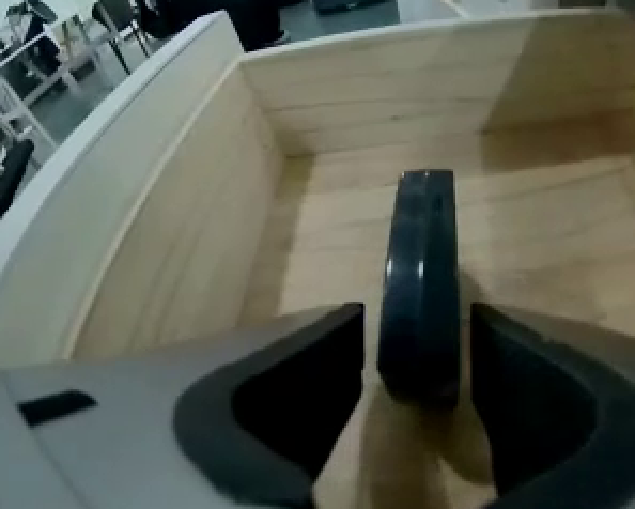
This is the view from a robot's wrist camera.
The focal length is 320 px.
| camera range to the point at (571, 56) | 114 mm |
| distance from the point at (584, 93) to the point at (490, 63) | 68 mm |
| range delta the point at (398, 110) minus the point at (490, 63) | 38 mm |
| true distance the point at (571, 56) to the point at (610, 86) | 39 mm |
| the point at (567, 178) depth (from camera) | 136 mm |
